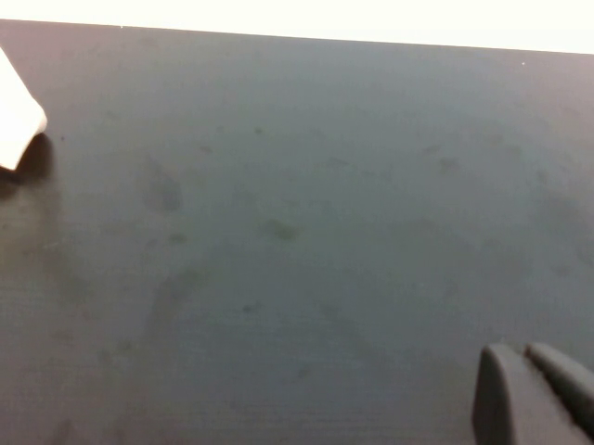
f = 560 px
deeper object, the spot at (135,108) vs the spot at (367,418): the spot at (135,108)
depth of the spot at (31,117): 37 cm
farthest of the spot at (559,391) and the spot at (115,228): the spot at (115,228)
measured depth of the spot at (523,407): 9 cm
the spot at (534,414) z distance from camera: 9 cm
Distance (the spot at (135,108), the spot at (534,414)): 41 cm
spatial distance the spot at (367,418) to the spot at (31,117): 29 cm
